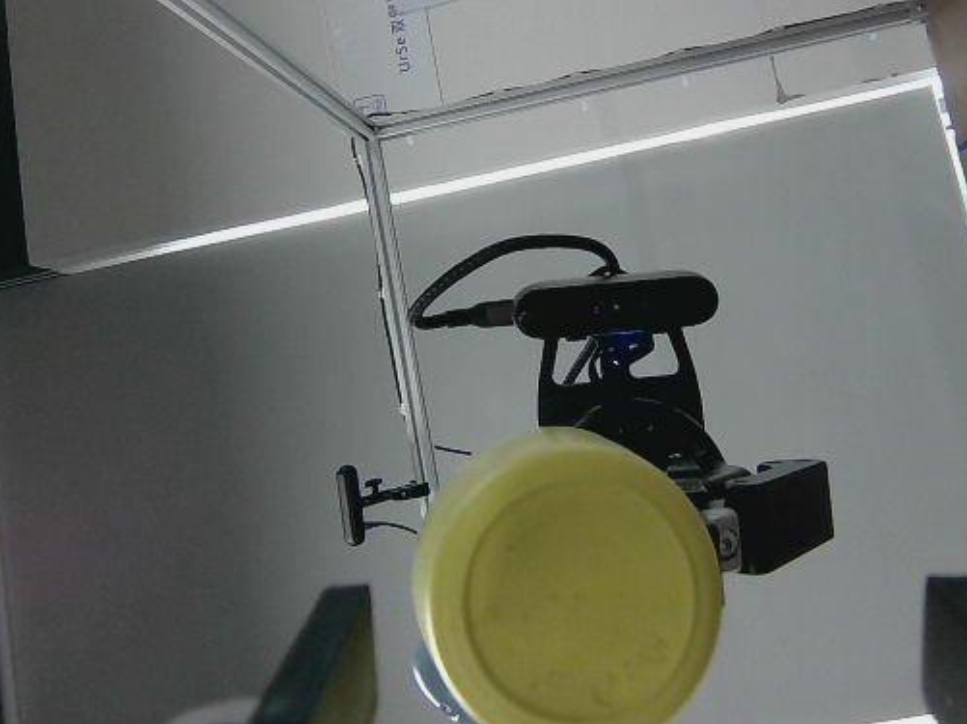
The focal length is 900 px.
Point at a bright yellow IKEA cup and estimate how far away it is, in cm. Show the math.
Location: (570, 585)
Edge pixels: (414, 584), (720, 584)
Size in the image = 720 - 414 = 306 px
Physical size ~ 7.0 cm
Depth = focal length * physical size / size in the image = 900 * 7.0 / 306 = 20.6 cm
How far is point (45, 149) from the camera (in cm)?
288.0
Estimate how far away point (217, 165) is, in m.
2.78
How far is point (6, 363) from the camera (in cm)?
284.7
